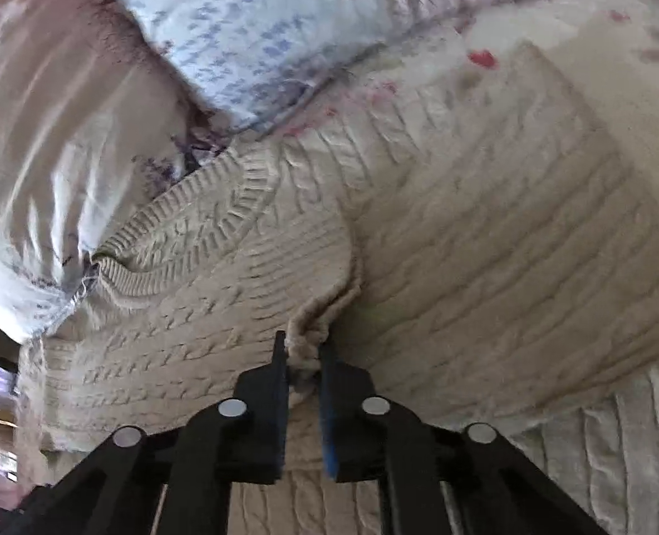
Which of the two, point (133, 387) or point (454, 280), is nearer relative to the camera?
point (454, 280)

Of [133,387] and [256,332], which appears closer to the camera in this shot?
[256,332]

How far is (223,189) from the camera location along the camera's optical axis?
9.04 inches

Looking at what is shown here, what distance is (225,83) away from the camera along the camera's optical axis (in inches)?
8.36

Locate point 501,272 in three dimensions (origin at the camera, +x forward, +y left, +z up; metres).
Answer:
(0.110, -0.061, -0.002)

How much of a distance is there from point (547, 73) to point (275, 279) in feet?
0.547

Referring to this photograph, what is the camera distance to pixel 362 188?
164mm

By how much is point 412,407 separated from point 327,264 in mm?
74

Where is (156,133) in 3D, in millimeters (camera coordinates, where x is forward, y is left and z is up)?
(229, 135, 105)

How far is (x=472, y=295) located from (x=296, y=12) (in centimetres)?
19.5

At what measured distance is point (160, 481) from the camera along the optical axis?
6.4 centimetres

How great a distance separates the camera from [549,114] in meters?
0.109

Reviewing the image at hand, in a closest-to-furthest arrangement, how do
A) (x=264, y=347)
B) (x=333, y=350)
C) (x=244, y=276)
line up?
(x=333, y=350) → (x=264, y=347) → (x=244, y=276)

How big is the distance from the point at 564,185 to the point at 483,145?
0.044 metres

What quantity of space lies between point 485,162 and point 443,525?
131mm

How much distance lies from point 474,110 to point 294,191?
10.8cm

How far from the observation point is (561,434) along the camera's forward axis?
8.0cm

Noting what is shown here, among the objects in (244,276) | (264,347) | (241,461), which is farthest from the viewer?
(244,276)

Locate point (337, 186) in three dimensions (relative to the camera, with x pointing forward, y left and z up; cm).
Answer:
(17.4, -0.4, 4.2)

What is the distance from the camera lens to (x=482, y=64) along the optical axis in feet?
0.540

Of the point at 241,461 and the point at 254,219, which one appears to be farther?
the point at 254,219

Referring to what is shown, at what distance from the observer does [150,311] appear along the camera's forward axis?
0.226 metres

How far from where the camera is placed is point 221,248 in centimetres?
20.7
